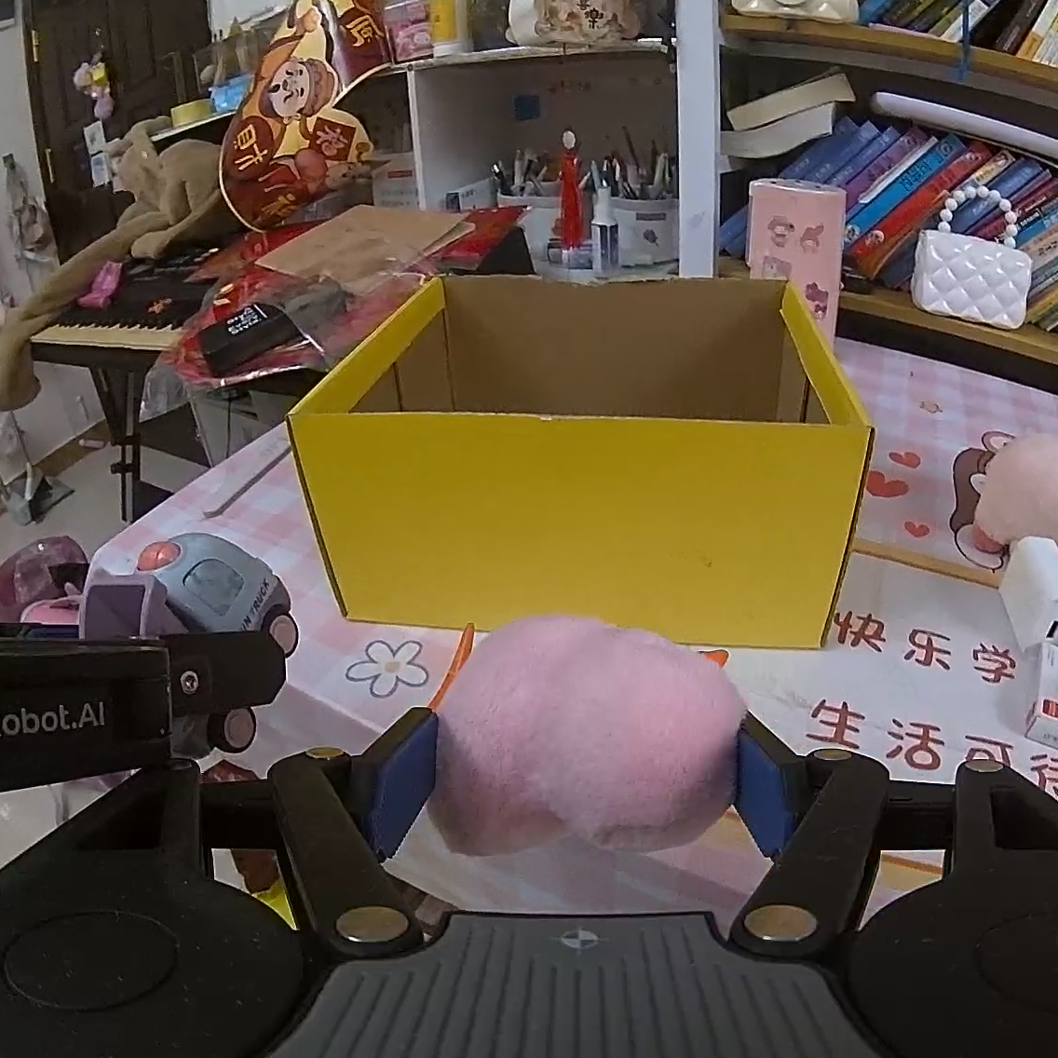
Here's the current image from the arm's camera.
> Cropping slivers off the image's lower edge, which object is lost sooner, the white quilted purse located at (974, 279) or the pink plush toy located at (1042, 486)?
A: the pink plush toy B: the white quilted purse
A: the pink plush toy
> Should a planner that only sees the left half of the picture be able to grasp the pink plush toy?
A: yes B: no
B: no
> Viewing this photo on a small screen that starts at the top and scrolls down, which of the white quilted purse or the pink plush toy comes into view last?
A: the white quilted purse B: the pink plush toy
B: the pink plush toy
